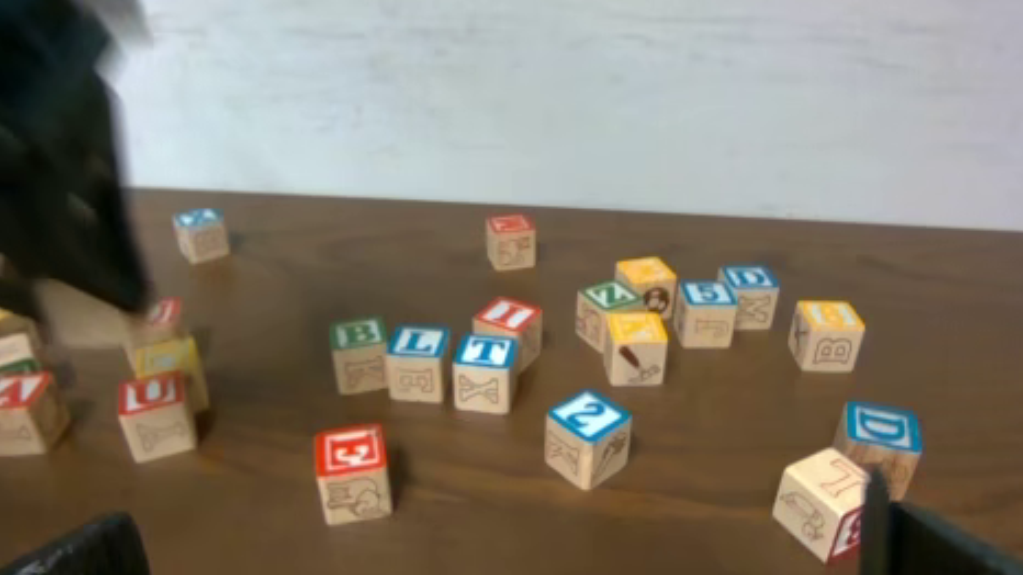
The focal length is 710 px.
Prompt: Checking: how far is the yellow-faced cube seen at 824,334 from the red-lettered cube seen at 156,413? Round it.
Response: approx 14 inches

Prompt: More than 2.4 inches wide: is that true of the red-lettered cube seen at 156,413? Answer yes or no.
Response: No

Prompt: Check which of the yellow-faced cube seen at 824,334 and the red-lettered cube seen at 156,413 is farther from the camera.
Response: The yellow-faced cube.

